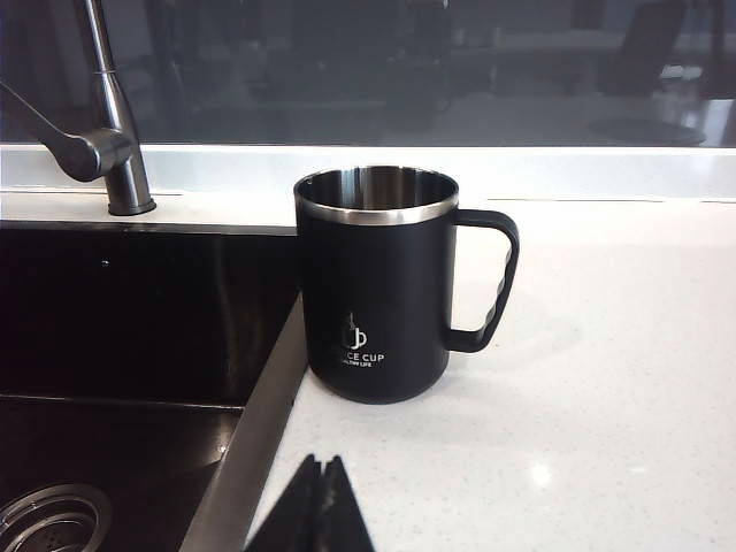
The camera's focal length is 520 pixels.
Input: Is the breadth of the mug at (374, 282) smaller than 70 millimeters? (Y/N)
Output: N
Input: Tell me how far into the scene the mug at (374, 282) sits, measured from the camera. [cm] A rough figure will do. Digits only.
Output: 24
